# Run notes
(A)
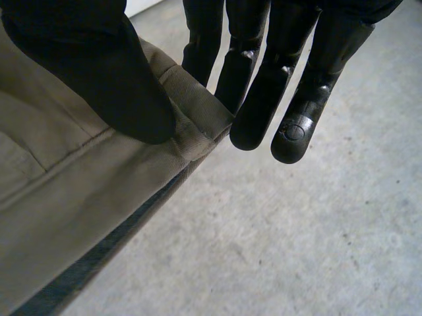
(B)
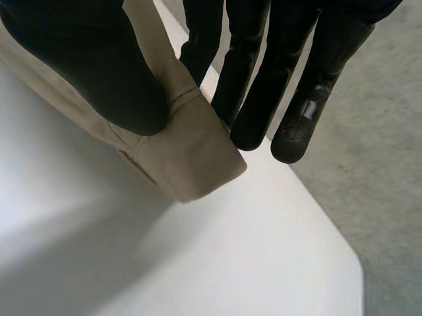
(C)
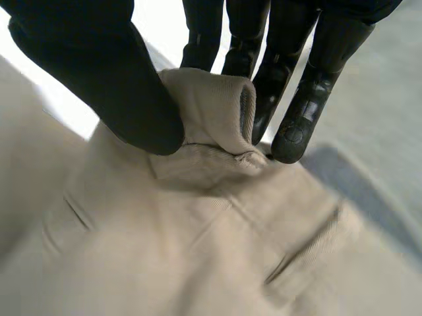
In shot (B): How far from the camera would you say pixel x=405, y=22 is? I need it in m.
0.543
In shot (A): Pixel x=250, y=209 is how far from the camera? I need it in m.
0.768
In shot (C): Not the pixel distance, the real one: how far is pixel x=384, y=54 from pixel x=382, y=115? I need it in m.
0.183
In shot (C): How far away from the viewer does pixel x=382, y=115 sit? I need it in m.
0.635
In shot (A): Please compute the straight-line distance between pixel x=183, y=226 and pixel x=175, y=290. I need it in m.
0.167
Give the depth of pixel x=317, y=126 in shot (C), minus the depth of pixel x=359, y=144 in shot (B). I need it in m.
0.101
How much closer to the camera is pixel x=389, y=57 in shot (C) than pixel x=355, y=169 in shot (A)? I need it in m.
0.152
